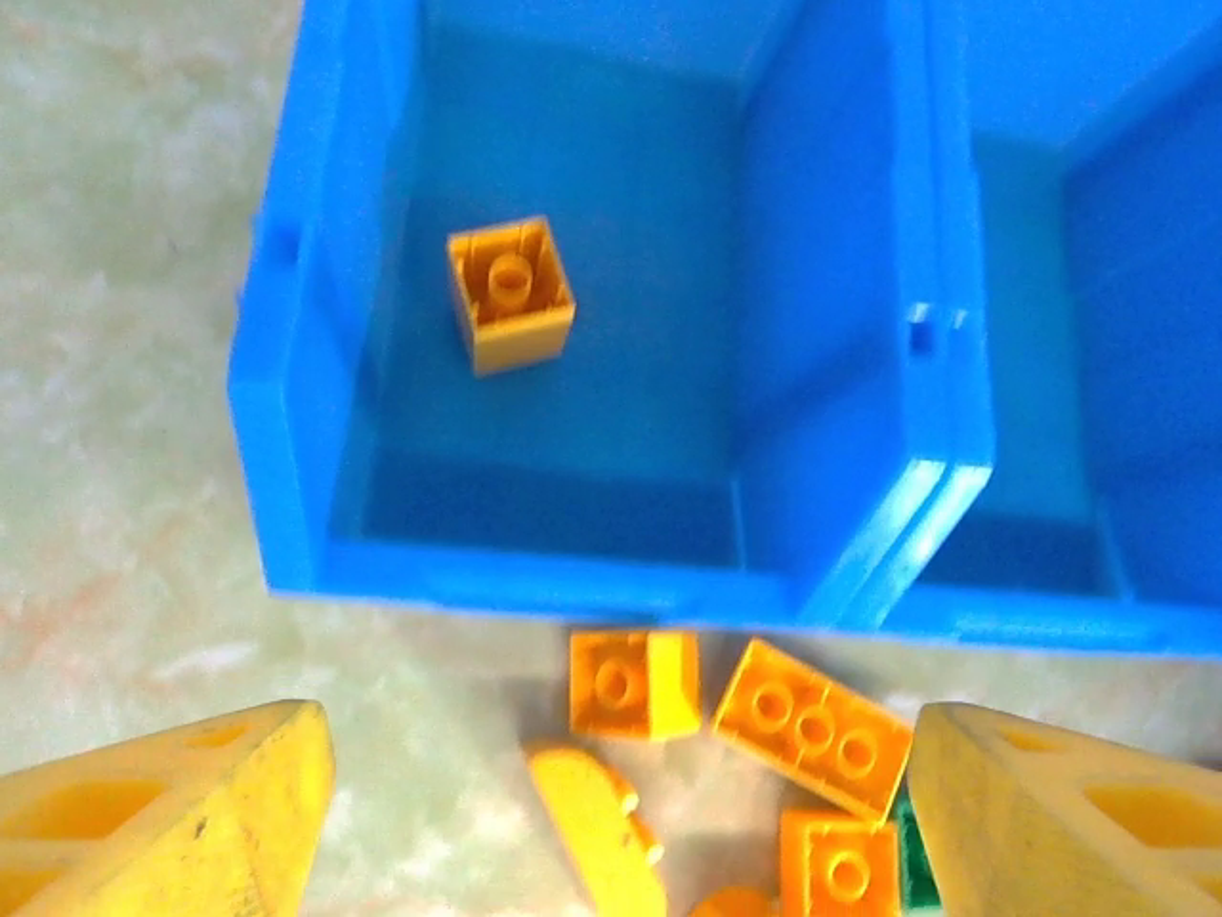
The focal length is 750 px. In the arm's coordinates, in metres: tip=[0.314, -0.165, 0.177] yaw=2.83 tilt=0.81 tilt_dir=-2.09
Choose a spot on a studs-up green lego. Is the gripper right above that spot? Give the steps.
Studs-up green lego: at (919, 889)
Where the gripper would land: (514, 678)
Error right in the image ≈ 0.130 m
Error up in the image ≈ -0.063 m
Image right, in the arm's axes = (cos(yaw), sin(yaw)) = (cos(2.83), sin(2.83)) = (-0.952, 0.307)
Image up, in the arm's axes = (-sin(yaw), cos(yaw)) = (-0.307, -0.952)
Move = error right * image right + error up * image up = 0.130 * (-0.952, 0.307) + (-0.063) * (-0.307, -0.952) = (-0.104, 0.100) m
Goal = tip + move = (0.314, -0.165) + (-0.104, 0.100) = (0.210, -0.065) m
Length of the move = sqrt((-0.104)^2 + 0.100^2) = 0.144 m
Lined up (within 0.02 m)? 0.144 >= 0.02, so no
